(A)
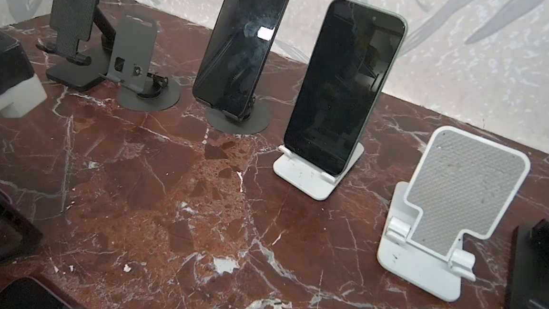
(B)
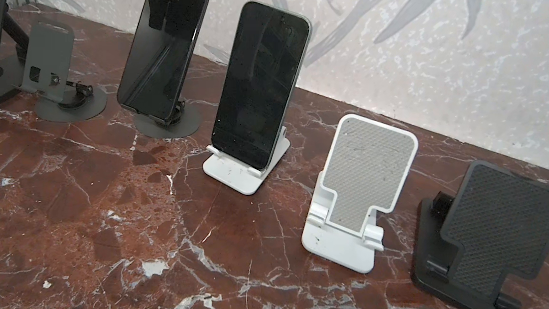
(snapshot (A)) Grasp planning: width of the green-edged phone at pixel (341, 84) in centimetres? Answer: The true width of the green-edged phone at pixel (341, 84) is 7 cm.
